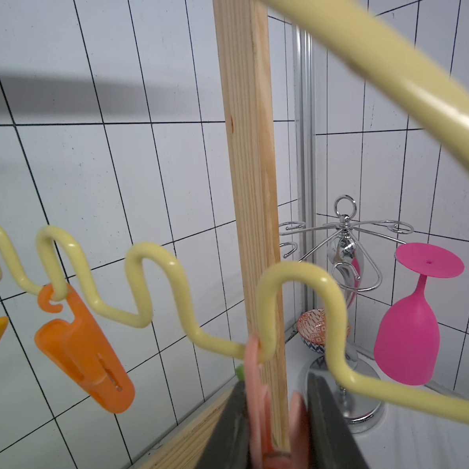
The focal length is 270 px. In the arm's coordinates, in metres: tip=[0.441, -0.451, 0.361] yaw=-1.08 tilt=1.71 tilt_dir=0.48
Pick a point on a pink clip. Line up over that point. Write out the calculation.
Pink clip: at (257, 390)
Going straight down, the gripper lands at: (274, 388)
Offset right in the picture ≈ -0.004 m
Offset up in the picture ≈ -0.017 m
Picture right, in the arm's axes = (cos(yaw), sin(yaw)) = (cos(-1.08), sin(-1.08)) = (0.471, -0.882)
Picture up, in the arm's axes = (-sin(yaw), cos(yaw)) = (0.882, 0.471)
Move = offset right × picture right + offset up × picture up = -0.004 × (0.471, -0.882) + (-0.017) × (0.882, 0.471) = (-0.017, -0.004) m
Goal = tip + move = (0.441, -0.451) + (-0.017, -0.004) = (0.424, -0.455) m
Distance to move = √((-0.017)² + (-0.004)²) = 0.017 m
Lined up before the move (within 0.02 m)? 0.017 < 0.02, so yes
